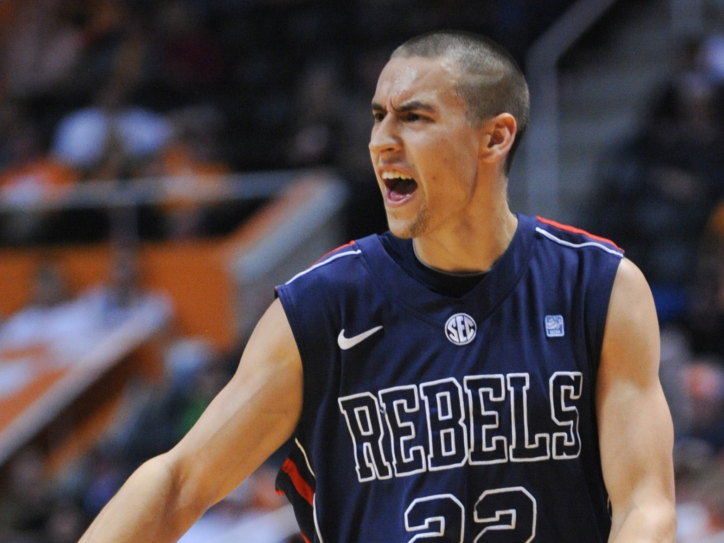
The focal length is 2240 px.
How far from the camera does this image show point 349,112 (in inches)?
741

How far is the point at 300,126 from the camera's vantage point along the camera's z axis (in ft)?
63.8

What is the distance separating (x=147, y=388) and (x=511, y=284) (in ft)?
41.6

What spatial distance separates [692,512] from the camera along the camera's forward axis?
11391 mm

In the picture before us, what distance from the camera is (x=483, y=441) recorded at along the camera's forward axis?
5318mm

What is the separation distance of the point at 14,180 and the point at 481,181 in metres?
15.9

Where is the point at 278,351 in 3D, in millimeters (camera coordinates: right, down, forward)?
(-201, 194, 5409)

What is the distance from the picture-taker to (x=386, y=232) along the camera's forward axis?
591 cm

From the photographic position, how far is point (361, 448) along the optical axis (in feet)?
18.0

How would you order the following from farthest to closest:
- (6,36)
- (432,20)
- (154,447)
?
(6,36) → (432,20) → (154,447)

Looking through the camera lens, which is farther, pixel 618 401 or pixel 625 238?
pixel 625 238

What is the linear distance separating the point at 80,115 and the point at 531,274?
52.0ft

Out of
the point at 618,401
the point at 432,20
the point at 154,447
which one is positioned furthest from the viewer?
the point at 432,20

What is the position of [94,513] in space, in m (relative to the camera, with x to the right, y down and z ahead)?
(-1.83, 1.66, 15.34)

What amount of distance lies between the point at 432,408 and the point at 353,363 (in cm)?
24

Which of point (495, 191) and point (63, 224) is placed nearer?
point (495, 191)

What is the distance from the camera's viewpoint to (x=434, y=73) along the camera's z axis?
534 centimetres

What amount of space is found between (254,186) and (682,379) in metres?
6.45

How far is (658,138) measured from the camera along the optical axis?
54.2ft

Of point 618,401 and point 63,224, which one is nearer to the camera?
point 618,401

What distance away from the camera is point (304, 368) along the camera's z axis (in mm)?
5456

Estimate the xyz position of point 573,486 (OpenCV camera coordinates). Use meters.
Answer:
(0.50, 0.51, 5.34)

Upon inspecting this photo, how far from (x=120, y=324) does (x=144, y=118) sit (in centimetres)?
286
